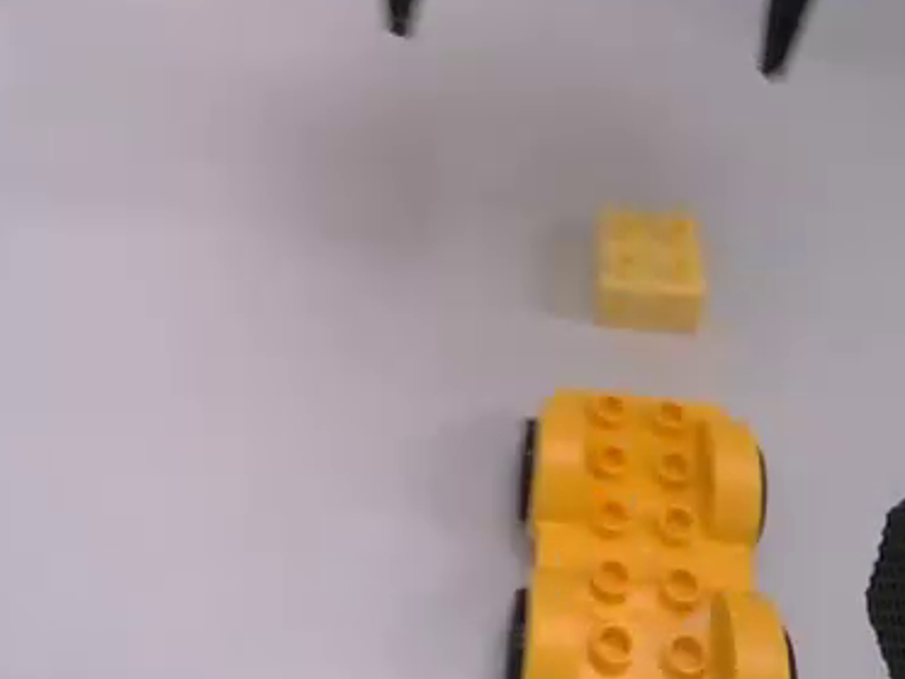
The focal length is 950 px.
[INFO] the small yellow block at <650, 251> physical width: 3.3 cm
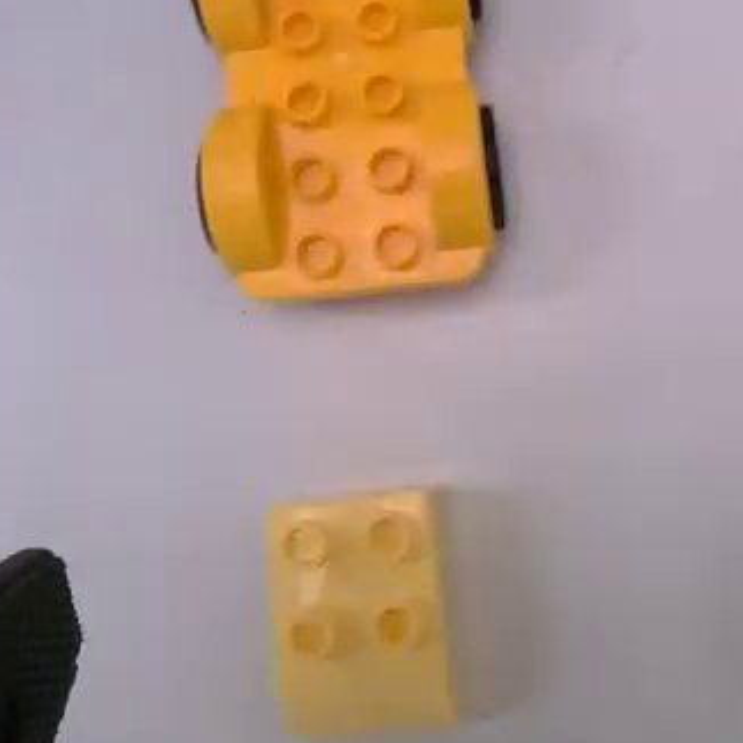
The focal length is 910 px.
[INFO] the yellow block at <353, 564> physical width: 3.2 cm
